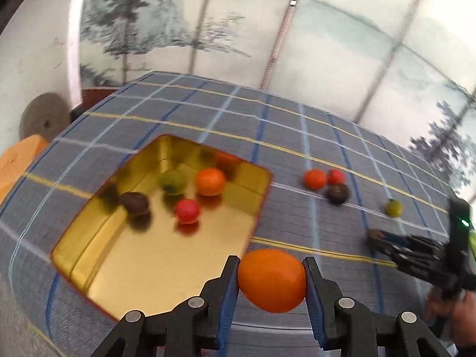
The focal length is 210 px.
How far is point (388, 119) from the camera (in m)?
0.902
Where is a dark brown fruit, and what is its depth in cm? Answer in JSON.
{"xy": [337, 194], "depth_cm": 33.8}
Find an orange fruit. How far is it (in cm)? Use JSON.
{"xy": [272, 277], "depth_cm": 9.7}
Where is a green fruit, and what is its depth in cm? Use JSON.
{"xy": [173, 183], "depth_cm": 24.4}
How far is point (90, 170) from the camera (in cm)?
24.4
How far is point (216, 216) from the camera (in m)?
0.266
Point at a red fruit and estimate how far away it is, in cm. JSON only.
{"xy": [186, 210], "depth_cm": 22.8}
